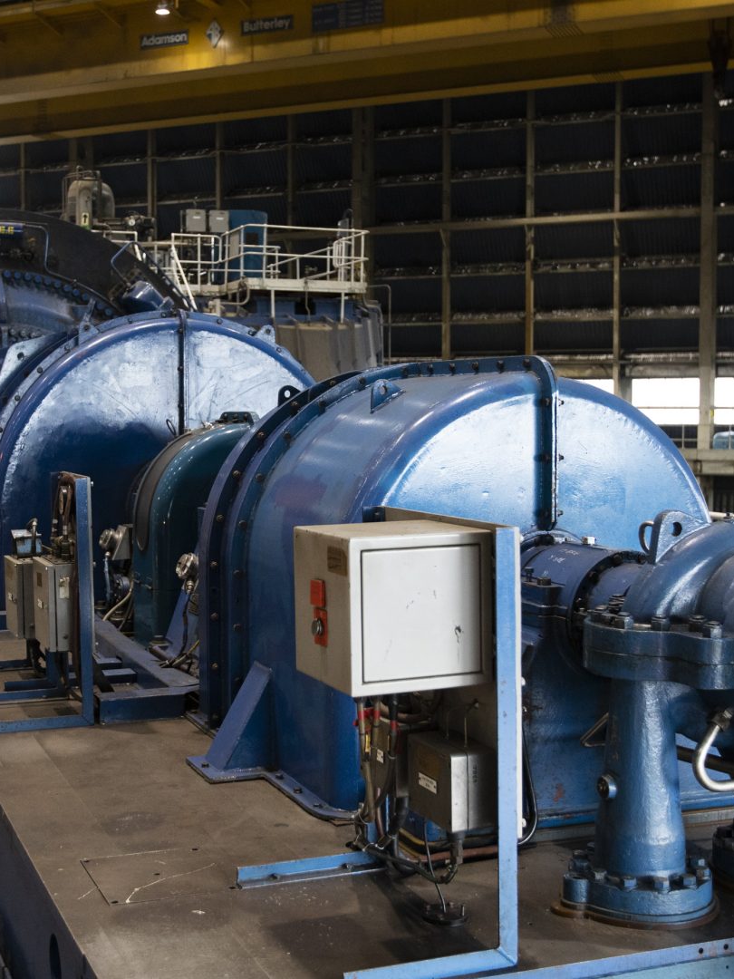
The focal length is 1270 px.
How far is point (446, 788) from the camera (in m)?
2.877
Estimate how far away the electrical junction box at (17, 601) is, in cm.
550.4
